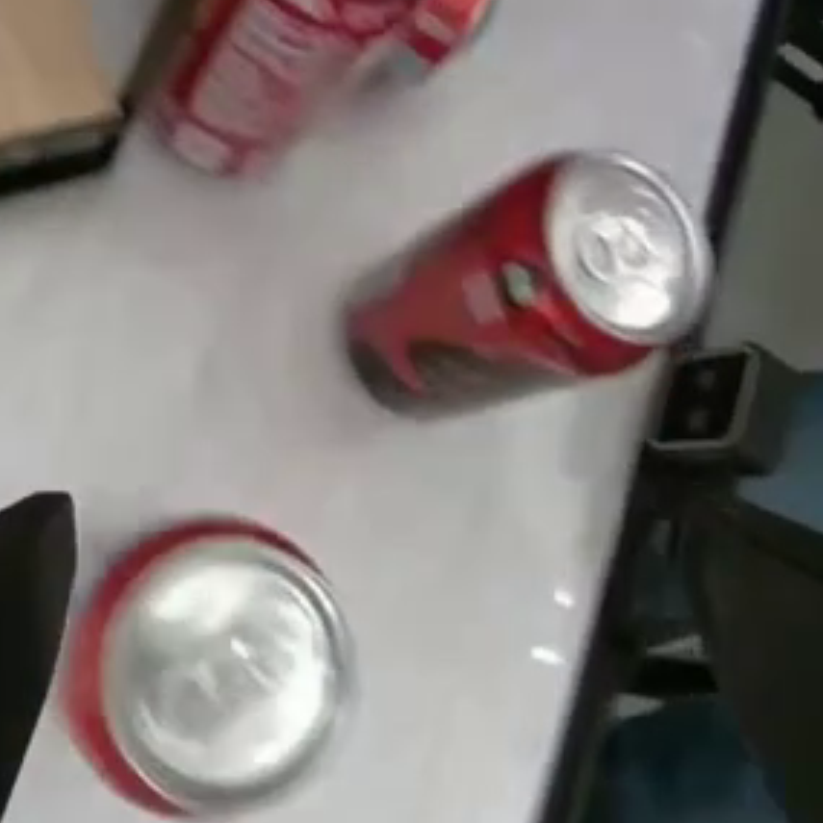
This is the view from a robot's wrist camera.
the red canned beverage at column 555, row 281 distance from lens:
9.5 inches
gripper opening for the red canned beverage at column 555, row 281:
2.2 inches
